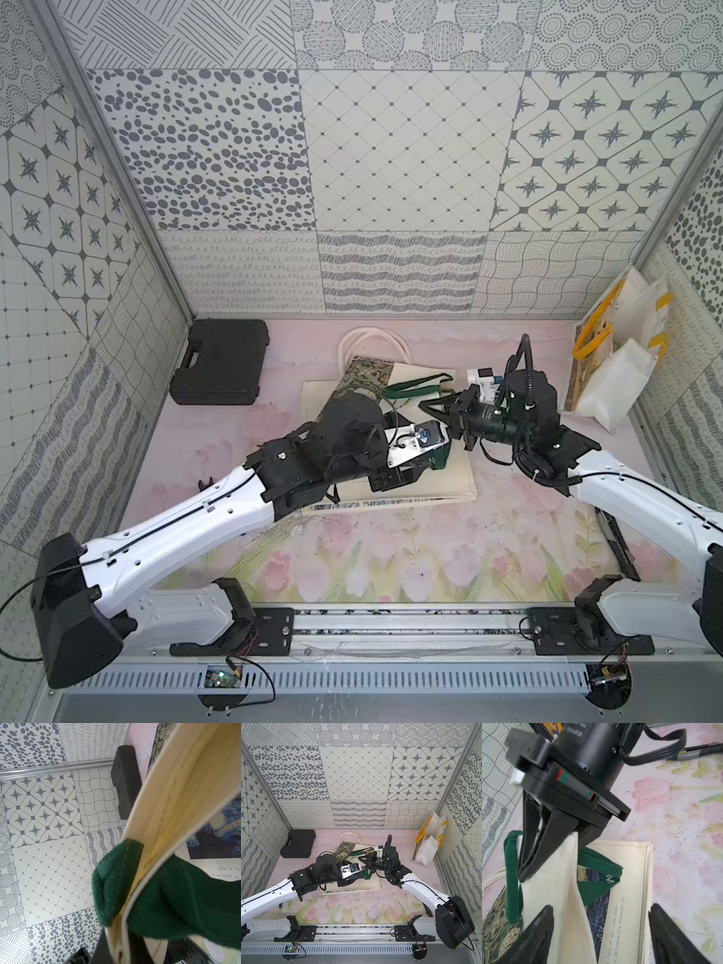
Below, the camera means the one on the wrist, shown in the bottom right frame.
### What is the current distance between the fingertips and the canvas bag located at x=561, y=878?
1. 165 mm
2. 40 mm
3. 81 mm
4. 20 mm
2

